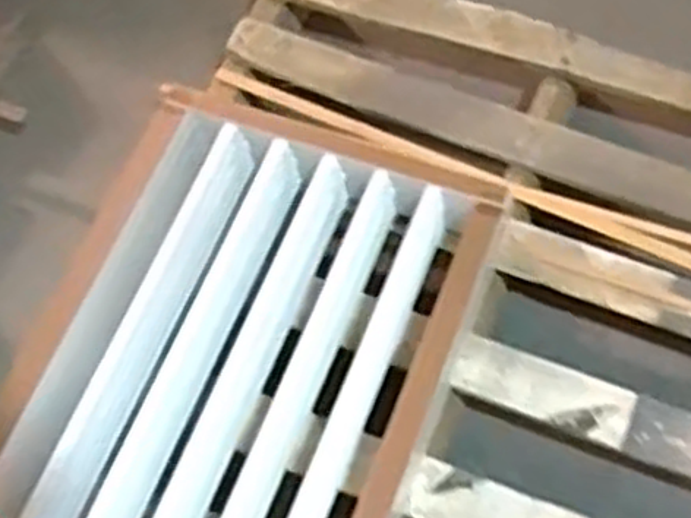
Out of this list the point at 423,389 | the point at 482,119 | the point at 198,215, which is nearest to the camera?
the point at 423,389

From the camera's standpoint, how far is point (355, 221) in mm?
1275

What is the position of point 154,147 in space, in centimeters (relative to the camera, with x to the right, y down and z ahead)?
(-25.2, -14.8, 136.2)

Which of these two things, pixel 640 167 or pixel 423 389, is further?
pixel 640 167

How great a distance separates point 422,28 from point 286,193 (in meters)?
0.414

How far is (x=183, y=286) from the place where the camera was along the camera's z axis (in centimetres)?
127.4

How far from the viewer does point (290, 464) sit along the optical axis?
3.985ft

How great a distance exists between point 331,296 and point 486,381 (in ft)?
0.758

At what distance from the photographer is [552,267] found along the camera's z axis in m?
1.332

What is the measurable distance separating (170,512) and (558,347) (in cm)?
60.7

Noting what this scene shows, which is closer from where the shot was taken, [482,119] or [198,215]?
[198,215]

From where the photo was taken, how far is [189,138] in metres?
1.350

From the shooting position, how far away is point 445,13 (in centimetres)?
153.7

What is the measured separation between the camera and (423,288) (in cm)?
131.1

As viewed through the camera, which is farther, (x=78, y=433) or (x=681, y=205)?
(x=681, y=205)

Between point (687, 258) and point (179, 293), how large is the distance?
69.7 cm

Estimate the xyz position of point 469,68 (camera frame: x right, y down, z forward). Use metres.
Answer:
(0.196, -0.298, 1.529)

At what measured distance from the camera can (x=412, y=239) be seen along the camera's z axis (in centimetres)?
127.2

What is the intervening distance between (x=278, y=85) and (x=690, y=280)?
0.702m

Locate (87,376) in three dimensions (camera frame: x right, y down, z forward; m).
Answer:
(-0.310, 0.145, 1.224)

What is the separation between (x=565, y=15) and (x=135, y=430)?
45.51 inches

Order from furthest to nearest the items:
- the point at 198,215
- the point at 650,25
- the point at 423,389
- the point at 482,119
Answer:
the point at 650,25 > the point at 482,119 > the point at 198,215 > the point at 423,389

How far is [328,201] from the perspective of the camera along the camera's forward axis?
130.4 centimetres
